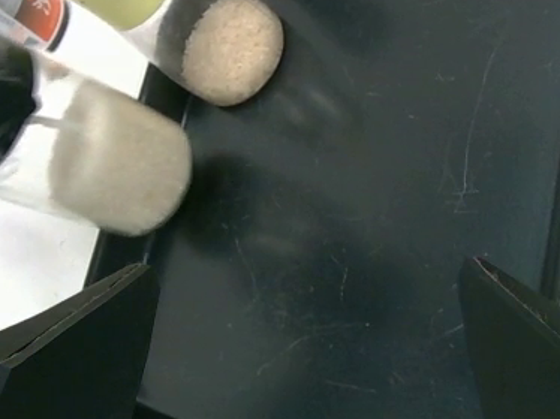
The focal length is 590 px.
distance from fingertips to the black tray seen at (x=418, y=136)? 129 mm
